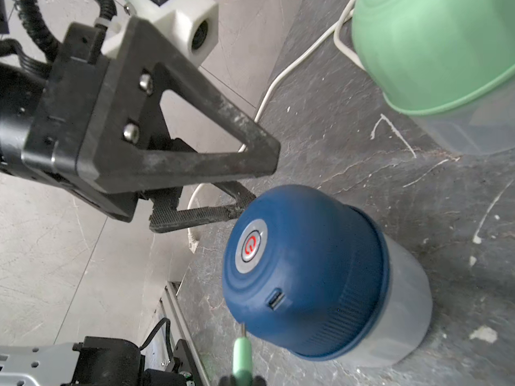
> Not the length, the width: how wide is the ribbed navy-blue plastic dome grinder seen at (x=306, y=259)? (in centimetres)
About 8.8 centimetres
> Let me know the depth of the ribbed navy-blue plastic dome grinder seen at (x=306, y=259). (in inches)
About 4.9 inches
